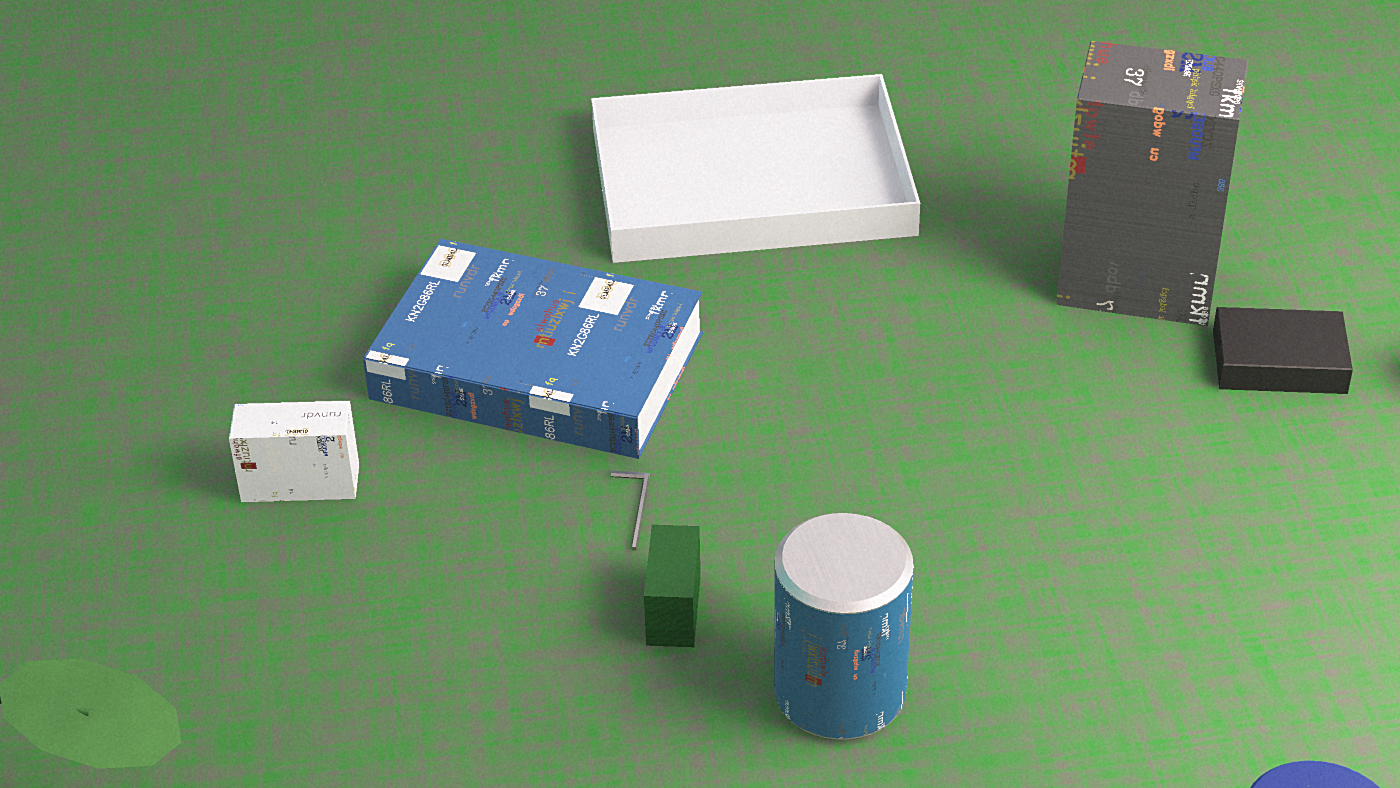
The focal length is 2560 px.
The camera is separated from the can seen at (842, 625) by 4.4 feet.
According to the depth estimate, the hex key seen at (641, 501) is 5.1 feet from the camera.
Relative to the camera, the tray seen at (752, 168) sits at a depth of 5.9 feet.
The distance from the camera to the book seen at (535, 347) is 5.3 feet.
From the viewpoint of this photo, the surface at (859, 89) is 6.0 feet away.
